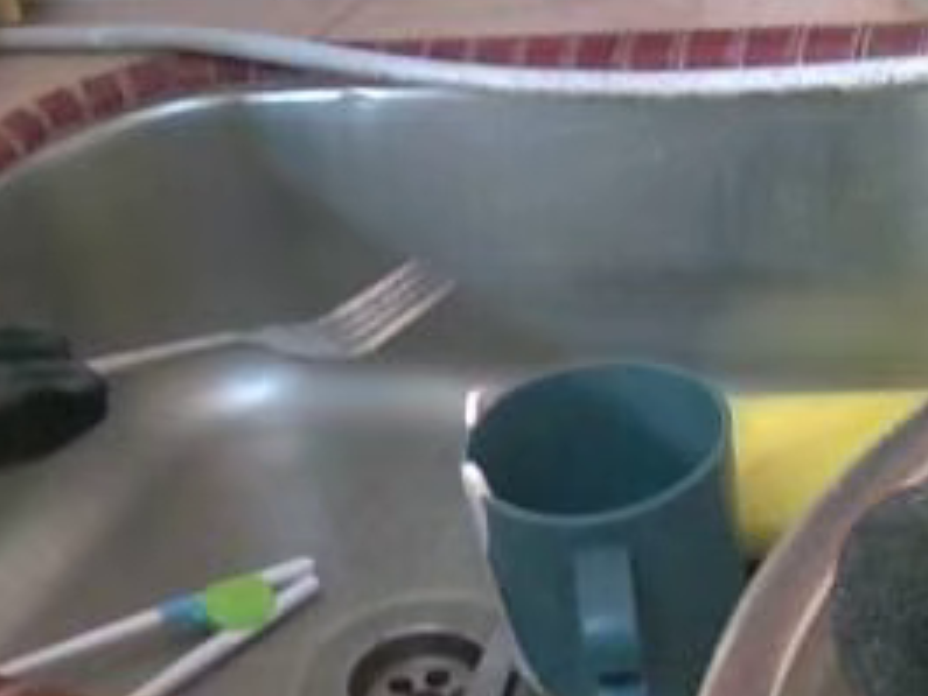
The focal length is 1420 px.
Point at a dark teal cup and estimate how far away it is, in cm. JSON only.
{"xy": [600, 459], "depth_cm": 44.8}
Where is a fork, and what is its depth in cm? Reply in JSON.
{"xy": [383, 309], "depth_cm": 58.2}
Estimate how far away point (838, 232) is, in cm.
46.5
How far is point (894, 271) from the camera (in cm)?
46.2
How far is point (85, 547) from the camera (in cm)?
57.4
